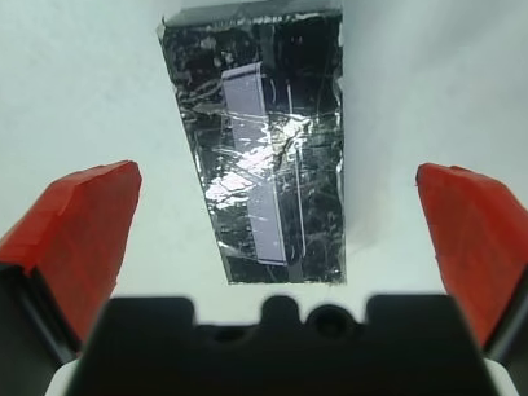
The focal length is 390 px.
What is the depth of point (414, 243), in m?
0.207
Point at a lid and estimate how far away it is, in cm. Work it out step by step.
Pixel: (264, 170)
Endpoints: (250, 1), (254, 284)
Apparent size = sqrt((254 - 250)**2 + (284 - 1)**2) = 283 px
Physical size ~ 12.3 cm
Distance from the camera = focal length * physical size / apparent size = 390 * 12.3 / 283 = 17.0 cm
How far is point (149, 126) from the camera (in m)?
0.177
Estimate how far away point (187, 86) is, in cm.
13.6
